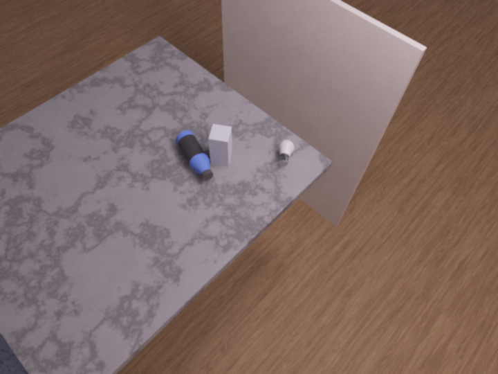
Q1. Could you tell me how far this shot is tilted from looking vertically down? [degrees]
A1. 32 degrees

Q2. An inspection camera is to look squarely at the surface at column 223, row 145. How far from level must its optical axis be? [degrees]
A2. 0 degrees

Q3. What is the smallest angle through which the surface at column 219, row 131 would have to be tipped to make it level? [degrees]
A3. 0 degrees

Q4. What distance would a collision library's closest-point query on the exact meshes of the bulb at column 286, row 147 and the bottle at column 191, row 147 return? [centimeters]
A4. 17.5 centimeters

